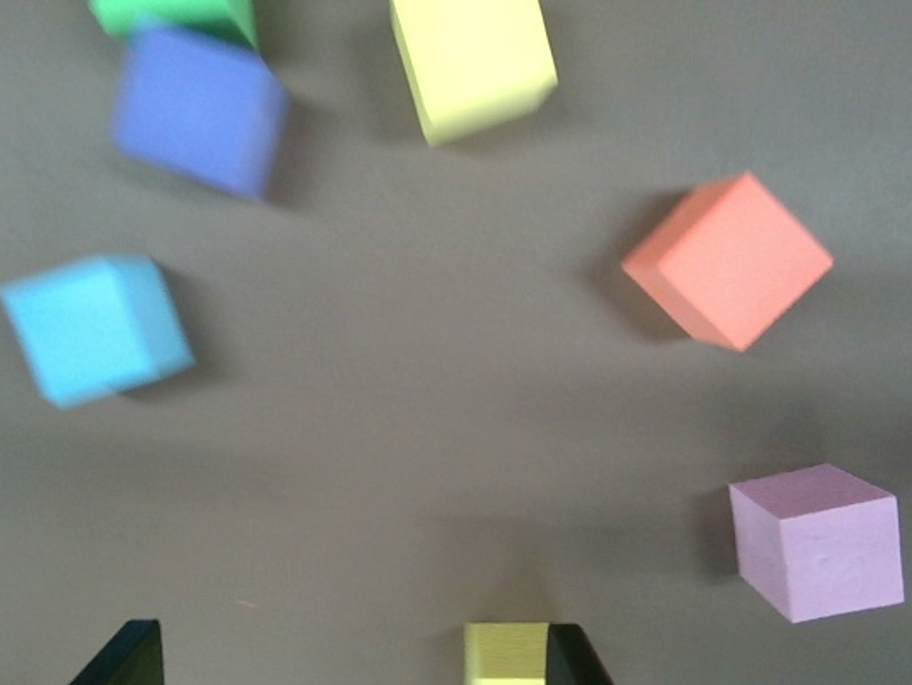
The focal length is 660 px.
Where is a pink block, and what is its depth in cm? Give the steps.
Position in the image: (815, 527)
Edge pixels: (805, 469), (832, 615)
Span in pixels = √((832 − 805)² + (615 − 469)²) = 148 px
Physical span ≈ 8.3 cm
Depth = focal length × physical span ÷ span in pixels = 660 × 8.3 ÷ 148 = 37.0 cm
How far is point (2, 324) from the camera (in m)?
0.395
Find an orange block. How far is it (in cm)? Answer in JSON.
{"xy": [729, 262], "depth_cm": 31.6}
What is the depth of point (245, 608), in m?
0.434
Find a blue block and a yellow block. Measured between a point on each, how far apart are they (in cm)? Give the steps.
Blue block: at (95, 321), depth ≈ 33.0 cm
Yellow block: at (477, 59), depth ≈ 29.9 cm
Difference across the image ≈ 22.3 cm
Depth difference = 33.0 − 29.9 = 3.1 cm
Distance = √(difference across the image² + depth difference²) = √(22.3² + 3.1²) = 22.5 cm
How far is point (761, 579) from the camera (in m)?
0.387
